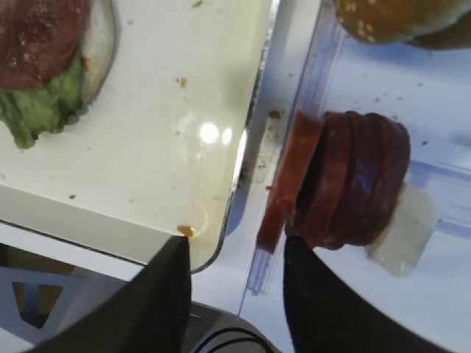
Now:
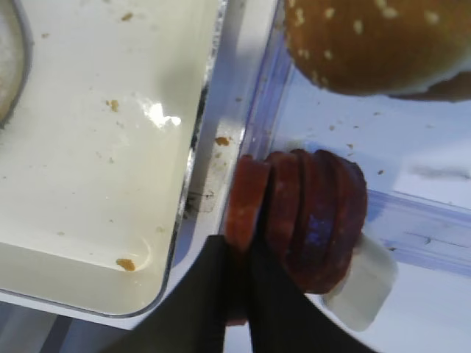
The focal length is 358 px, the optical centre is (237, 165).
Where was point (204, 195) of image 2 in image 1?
[257, 166]
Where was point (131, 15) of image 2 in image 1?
[201, 2]
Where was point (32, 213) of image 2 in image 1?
[109, 181]
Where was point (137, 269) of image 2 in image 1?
[195, 235]
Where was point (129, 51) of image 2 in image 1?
[198, 35]
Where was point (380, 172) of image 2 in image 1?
[425, 143]
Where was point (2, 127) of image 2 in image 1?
[90, 103]
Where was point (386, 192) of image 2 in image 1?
[430, 163]
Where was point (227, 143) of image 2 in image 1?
[279, 117]
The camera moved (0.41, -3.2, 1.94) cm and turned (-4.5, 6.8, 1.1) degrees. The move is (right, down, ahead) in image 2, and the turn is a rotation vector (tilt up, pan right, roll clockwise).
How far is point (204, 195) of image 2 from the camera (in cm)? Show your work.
Same point in image 1: (257, 166)
Lens distortion: small
Corrected for the turn = (257, 166) rotated by (4.5, -6.8, -1.1) degrees = (214, 138)
Parallax in y = 138 - 195 = -57 px
Pixels from centre = 138 - 165 = -27 px
Depth = (focal length * move down - pixels from centre * move ahead) / parallax = (358 * (-3.2) - (-27) * 1.94) / (-57) = (-1145.6 - (-52.38)) / (-57) = -1093.22 / (-57) = 19.2 cm
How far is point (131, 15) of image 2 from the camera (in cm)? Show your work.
Same point in image 1: (201, 2)
Lens distortion: small
Corrected for the turn = (201, 2) rotated by (4.5, -6.8, -1.1) degrees = (151, -36)
Parallax in y = -36 - 15 = -51 px
Pixels from centre = -36 - 165 = -201 px
Depth = (focal length * move down - pixels from centre * move ahead) / parallax = (358 * (-3.2) - (-201) * 1.94) / (-51) = (-1145.6 - (-389.94)) / (-51) = -755.66 / (-51) = 14.8 cm
